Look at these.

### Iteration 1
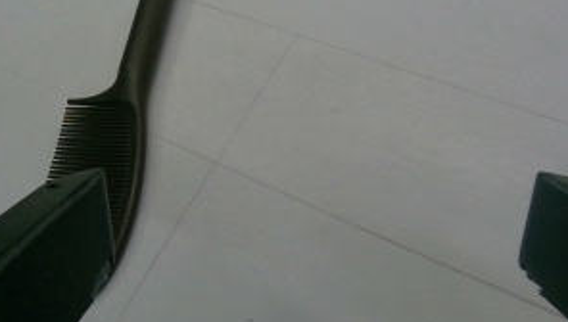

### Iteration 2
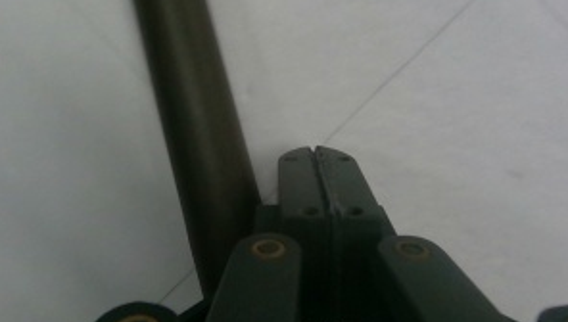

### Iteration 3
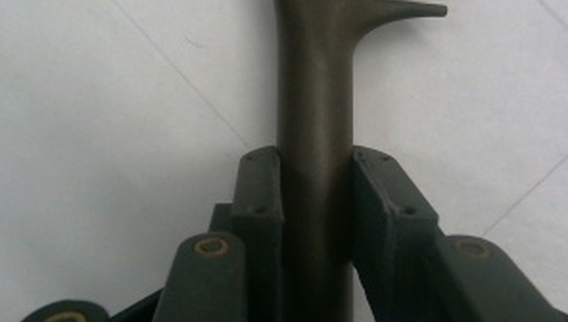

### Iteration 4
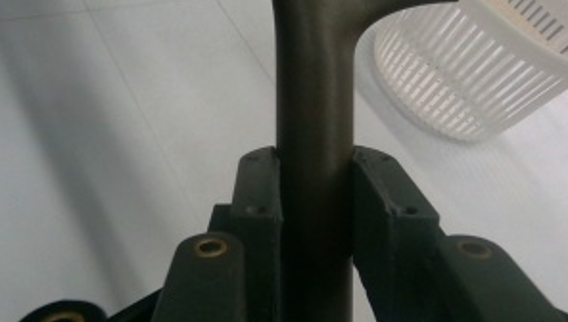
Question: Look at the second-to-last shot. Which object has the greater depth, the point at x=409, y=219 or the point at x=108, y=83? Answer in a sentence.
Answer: Looking at the point at x=409, y=219 and the point at x=108, y=83, the one further back is the point at x=108, y=83.

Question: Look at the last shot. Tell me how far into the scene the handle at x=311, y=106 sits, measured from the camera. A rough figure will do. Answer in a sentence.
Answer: Seen from the camera, the handle at x=311, y=106 lies at a depth of 84 mm.

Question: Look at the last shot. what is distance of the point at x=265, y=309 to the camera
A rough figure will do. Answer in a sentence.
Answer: From the lens, the point at x=265, y=309 is about 73 mm away.

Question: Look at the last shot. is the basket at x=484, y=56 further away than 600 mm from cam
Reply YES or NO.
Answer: NO

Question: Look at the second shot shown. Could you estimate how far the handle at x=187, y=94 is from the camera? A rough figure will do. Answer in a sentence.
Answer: Relative to the camera, the handle at x=187, y=94 sits at a depth of 89 mm.

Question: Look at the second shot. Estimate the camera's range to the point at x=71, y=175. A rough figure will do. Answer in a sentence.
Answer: The distance between the lens and the point at x=71, y=175 is 114 mm.

